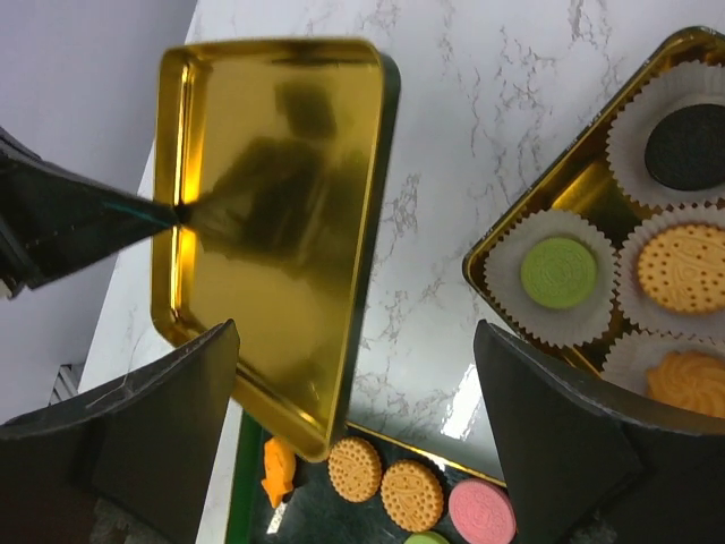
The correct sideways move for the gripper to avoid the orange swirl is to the left.
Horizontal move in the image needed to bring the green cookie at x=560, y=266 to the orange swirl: right.
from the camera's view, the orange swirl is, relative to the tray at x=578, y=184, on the right.
